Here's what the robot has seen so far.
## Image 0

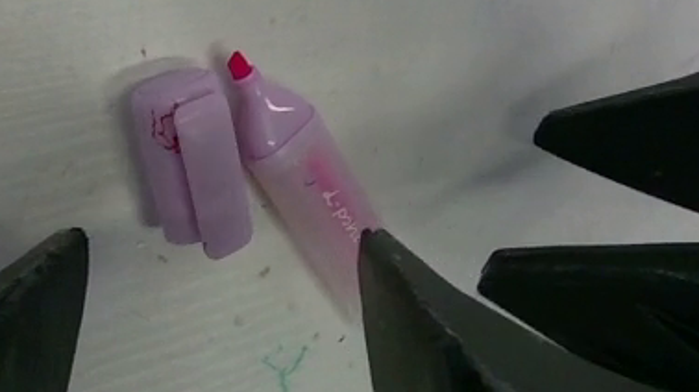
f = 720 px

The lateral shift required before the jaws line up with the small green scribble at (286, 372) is 1.2 centimetres right.
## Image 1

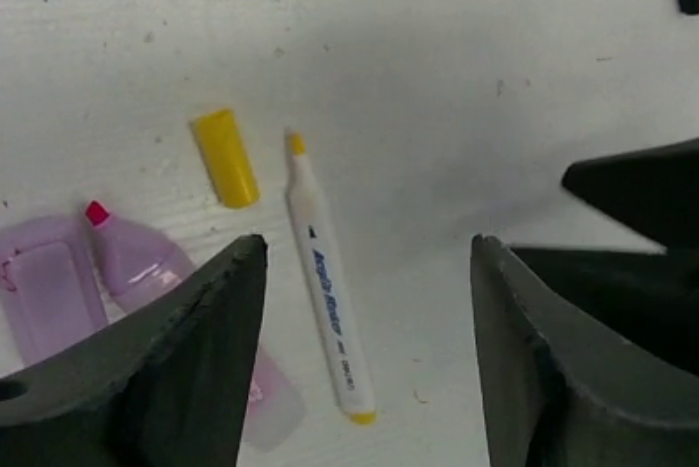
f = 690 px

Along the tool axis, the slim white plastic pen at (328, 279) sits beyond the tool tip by 4.5 centimetres.
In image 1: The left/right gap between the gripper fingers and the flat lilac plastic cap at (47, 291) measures 9.0 centimetres left.
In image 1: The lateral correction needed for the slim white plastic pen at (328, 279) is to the left.
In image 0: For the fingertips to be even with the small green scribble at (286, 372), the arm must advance 0.8 centimetres.
